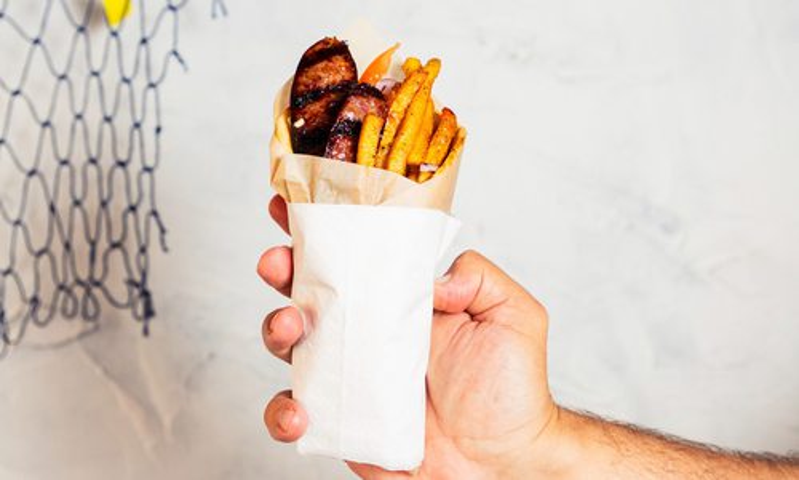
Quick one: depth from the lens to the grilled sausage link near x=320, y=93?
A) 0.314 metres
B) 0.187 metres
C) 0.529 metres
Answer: C
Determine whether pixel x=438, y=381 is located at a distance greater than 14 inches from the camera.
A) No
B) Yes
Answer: B
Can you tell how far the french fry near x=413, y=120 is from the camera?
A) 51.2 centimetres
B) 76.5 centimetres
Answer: A
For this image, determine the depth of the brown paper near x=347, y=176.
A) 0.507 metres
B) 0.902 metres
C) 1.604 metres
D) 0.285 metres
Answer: A
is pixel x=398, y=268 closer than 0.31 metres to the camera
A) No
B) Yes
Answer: A
